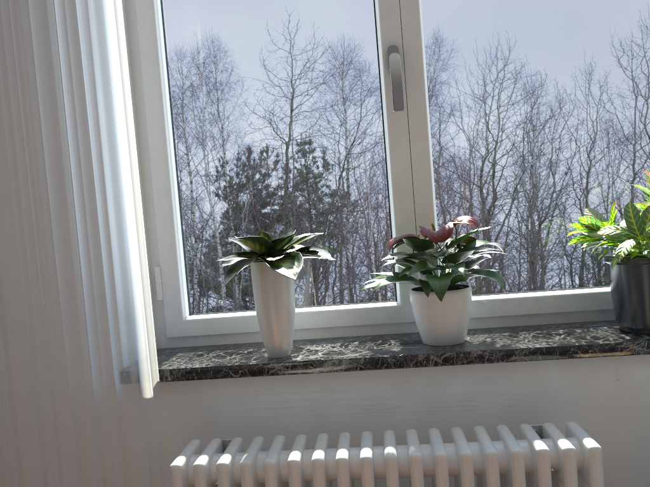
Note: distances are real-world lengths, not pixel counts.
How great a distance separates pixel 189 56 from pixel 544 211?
42.5 inches

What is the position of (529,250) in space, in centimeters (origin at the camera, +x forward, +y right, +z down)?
(154, 56, -1)

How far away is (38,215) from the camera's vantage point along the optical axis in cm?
130

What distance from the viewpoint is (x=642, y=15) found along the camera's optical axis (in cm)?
149

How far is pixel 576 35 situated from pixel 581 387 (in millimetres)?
918

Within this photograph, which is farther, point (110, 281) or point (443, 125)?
point (443, 125)

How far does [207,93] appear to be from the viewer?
159 centimetres

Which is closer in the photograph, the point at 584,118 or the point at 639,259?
the point at 639,259

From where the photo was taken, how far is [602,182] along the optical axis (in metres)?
1.52

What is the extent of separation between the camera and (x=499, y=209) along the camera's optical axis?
1543 mm

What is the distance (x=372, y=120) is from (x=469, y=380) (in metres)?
0.74

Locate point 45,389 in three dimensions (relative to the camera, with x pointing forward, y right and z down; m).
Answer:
(1.33, -0.66, 0.32)

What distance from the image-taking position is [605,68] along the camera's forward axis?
1.50m

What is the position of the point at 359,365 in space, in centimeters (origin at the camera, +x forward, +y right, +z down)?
(131, 8, 26)

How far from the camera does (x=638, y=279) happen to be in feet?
4.22

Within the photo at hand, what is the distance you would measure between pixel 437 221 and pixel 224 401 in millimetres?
739

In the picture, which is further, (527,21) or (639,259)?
(527,21)

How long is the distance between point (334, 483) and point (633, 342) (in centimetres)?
76

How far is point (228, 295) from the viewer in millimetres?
1620

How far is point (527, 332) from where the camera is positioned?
1.43 meters

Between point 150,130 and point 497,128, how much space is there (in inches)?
37.7
